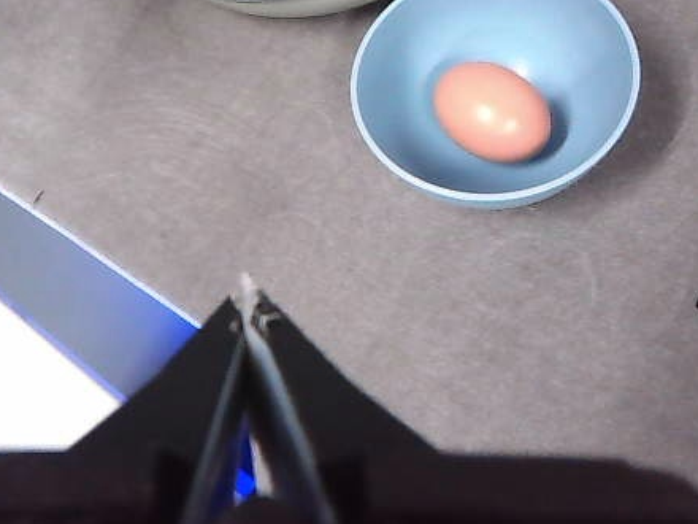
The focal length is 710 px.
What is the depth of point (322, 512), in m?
0.072
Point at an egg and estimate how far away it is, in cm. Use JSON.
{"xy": [487, 108], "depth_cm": 33.3}
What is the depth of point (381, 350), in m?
0.340
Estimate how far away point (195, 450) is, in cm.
7.9
